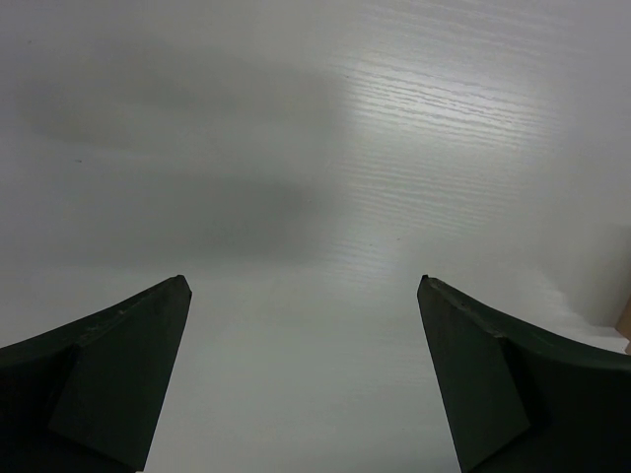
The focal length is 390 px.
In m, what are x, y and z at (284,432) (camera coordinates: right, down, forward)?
(-0.026, 0.145, 0.286)

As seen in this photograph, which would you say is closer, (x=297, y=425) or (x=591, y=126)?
(x=591, y=126)

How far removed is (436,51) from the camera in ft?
0.59

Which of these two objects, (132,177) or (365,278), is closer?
(132,177)

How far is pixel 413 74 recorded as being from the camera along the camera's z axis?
18.5 cm

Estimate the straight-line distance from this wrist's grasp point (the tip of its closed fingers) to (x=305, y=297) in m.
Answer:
0.09

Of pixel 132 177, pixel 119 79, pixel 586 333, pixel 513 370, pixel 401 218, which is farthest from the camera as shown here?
pixel 586 333

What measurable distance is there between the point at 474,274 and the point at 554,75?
117mm

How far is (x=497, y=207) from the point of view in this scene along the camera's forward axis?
0.723 ft

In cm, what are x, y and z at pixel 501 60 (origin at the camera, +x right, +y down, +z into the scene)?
(8.8, -8.6, 18.5)

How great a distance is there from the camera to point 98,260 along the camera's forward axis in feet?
0.70

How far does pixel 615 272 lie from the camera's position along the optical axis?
0.25m

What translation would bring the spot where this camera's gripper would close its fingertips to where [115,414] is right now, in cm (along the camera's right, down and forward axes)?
(-4.4, 2.6, -5.3)

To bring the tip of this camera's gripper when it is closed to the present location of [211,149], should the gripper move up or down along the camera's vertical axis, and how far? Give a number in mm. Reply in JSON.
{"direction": "up", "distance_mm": 62}

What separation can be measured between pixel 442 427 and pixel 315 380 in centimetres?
11.5

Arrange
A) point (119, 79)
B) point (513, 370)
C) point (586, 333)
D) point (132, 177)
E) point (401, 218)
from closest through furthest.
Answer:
1. point (513, 370)
2. point (119, 79)
3. point (132, 177)
4. point (401, 218)
5. point (586, 333)

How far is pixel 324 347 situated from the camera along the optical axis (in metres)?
0.25

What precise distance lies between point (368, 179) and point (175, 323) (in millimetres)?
121

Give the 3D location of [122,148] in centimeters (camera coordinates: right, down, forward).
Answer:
(-9.6, -4.4, 18.8)

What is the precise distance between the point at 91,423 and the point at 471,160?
19.8cm

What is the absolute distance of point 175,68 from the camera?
6.89 inches

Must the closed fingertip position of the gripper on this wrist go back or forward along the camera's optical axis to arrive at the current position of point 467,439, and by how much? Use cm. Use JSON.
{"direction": "back", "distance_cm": 4.7}

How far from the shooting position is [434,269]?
235mm

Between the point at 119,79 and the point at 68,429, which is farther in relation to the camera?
the point at 119,79

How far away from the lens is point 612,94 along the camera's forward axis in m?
0.20

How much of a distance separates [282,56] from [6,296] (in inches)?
8.00

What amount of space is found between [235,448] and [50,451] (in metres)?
0.25
